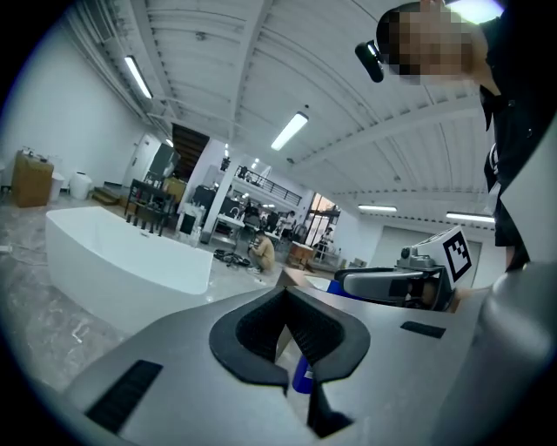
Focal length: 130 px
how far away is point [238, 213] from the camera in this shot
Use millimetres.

approx. 3718 millimetres

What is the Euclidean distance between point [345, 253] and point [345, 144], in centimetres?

approx. 414.6 centimetres

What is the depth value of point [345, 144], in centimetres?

approx. 197.4 centimetres

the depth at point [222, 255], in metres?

approx. 2.647 metres

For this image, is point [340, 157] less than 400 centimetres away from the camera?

yes

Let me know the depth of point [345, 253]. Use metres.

approx. 4.872 metres

